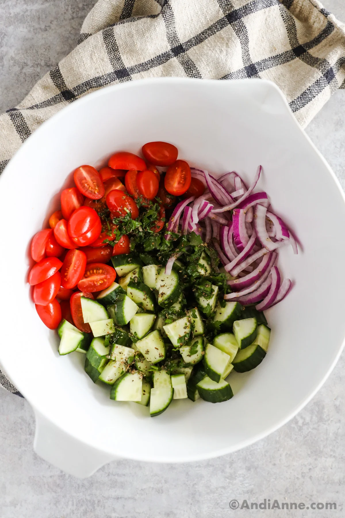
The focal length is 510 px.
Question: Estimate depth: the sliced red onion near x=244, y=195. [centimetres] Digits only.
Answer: 38.9

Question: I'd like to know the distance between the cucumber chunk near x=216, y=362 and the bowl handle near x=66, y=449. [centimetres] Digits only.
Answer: 12.4

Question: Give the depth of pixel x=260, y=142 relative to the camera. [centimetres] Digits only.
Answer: 36.1

